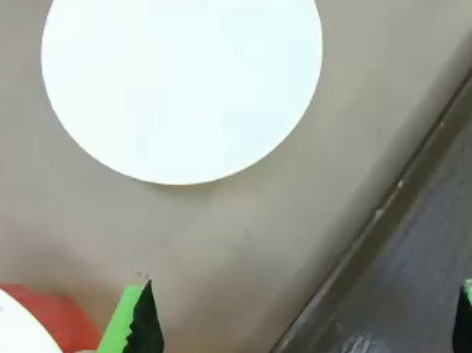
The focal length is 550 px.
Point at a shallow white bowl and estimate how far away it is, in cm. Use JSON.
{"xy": [182, 48], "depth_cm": 21.6}
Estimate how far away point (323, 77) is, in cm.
26.7
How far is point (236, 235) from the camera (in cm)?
24.8
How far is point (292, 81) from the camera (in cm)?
21.7
